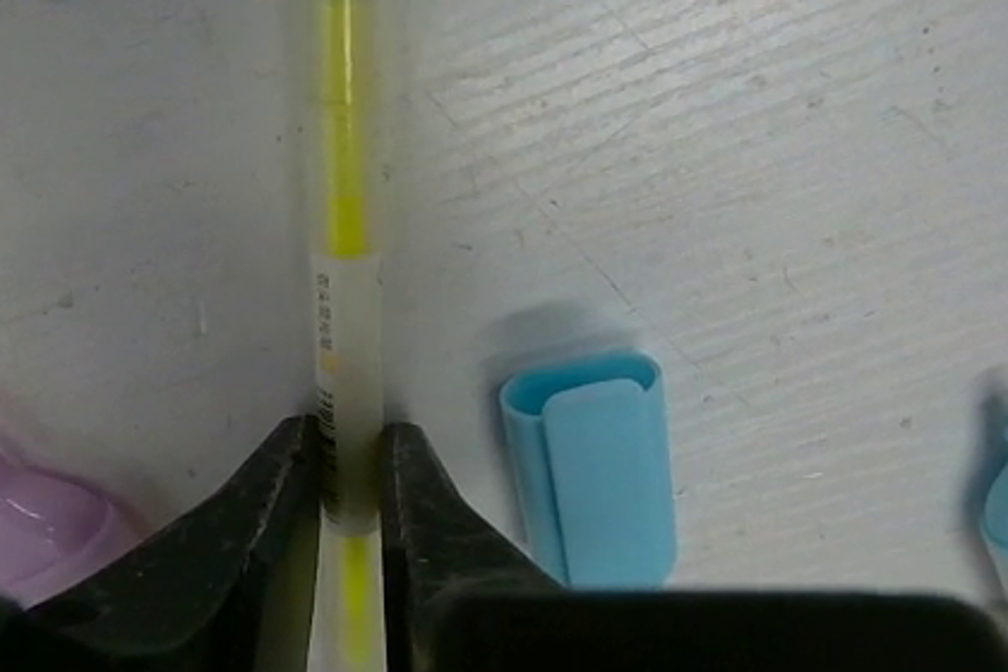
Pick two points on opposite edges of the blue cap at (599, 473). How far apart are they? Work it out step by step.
Actual size ≈ 2.3 cm
Endpoints: (516, 481), (667, 468)
Size in the image = √((667 - 516)² + (481 - 468)²) = 152 px
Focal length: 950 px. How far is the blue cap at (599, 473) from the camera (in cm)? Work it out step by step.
Depth = focal length × actual size / size in the image = 950 × 2.3 / 152 = 14.4 cm
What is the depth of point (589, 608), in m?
0.034
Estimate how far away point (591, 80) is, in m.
0.125
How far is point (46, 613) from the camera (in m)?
0.074
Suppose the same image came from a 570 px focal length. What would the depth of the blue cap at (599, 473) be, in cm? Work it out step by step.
Depth = focal length × actual size / size in the image = 570 × 2.3 / 152 = 8.6 cm
